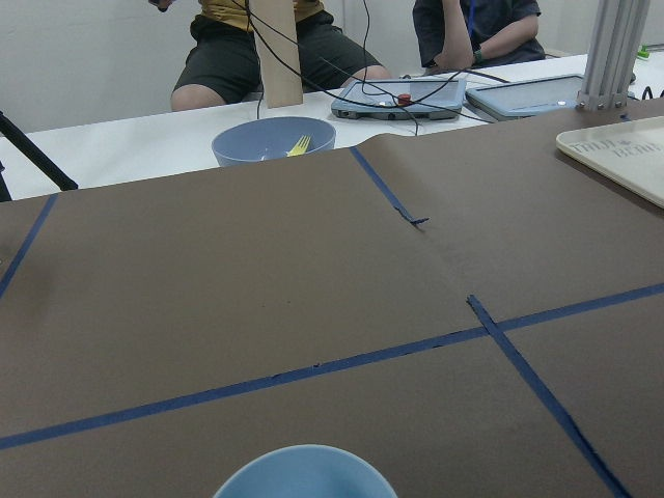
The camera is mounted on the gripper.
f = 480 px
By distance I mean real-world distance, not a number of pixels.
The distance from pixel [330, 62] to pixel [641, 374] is 50 inches.
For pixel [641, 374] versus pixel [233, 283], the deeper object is pixel [233, 283].
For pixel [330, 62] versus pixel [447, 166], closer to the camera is pixel [447, 166].
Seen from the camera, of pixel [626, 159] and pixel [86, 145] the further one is pixel [86, 145].
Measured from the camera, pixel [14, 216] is 23 inches away.
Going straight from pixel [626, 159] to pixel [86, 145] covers 41 inches.
